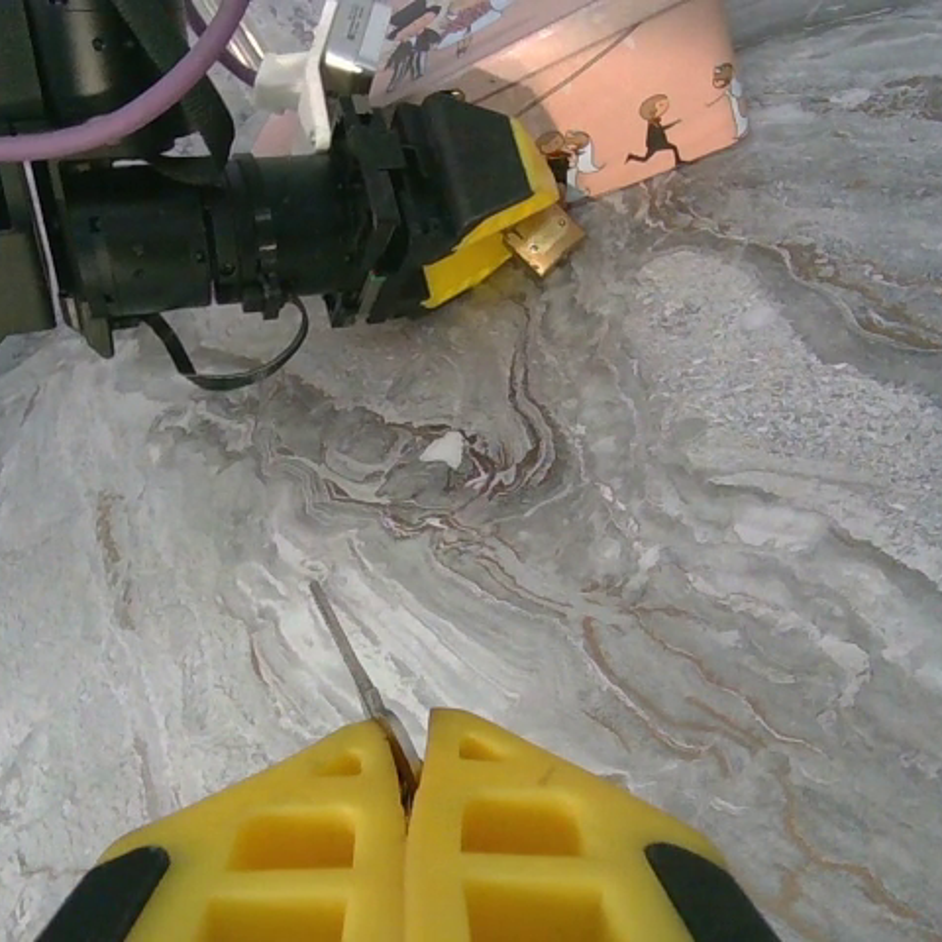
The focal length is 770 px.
<question>If I nudge the gripper to the left, will it move away from the pink box at x=630, y=101? (yes/no)</question>
<answer>Yes.</answer>
<question>Horizontal direction for moving the thin key to the brass padlock? (left/right)</question>
<answer>Right.</answer>
<question>Vertically in the image, from the thin key to the brass padlock: up or down?</question>
<answer>Up.</answer>
<question>Compared to the thin key, is the pink box at x=630, y=101 down or up on screen?</question>
<answer>Up.</answer>
